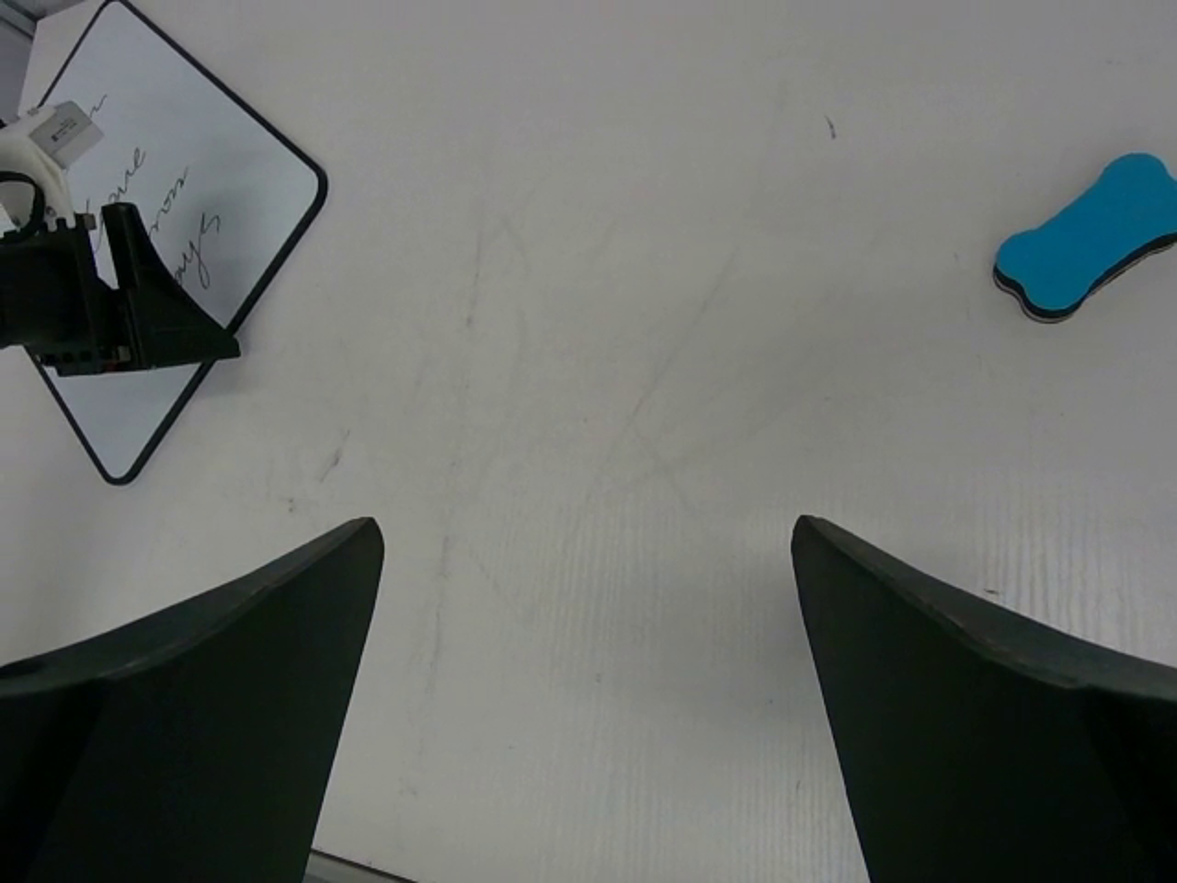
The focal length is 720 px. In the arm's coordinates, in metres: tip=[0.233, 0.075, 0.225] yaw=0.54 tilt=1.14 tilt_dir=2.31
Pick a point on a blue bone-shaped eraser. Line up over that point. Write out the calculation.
Blue bone-shaped eraser: at (1085, 241)
Where the gripper would land: (774, 577)
Gap right in the image ≈ 0.142 m
Gap up in the image ≈ 0.136 m
Image right, in the arm's axes = (cos(yaw), sin(yaw)) = (cos(0.54), sin(0.54)) = (0.858, 0.514)
Image up, in the arm's axes = (-sin(yaw), cos(yaw)) = (-0.514, 0.858)
Move = gap right * image right + gap up * image up = 0.142 * (0.858, 0.514) + 0.136 * (-0.514, 0.858) = (0.052, 0.190) m
Target = tip + move = (0.233, 0.075) + (0.052, 0.190) = (0.285, 0.265) m
Length of the move = sqrt(0.052^2 + 0.190^2) = 0.197 m
Lined up already (within 0.02 m)? 0.197 >= 0.02, so no
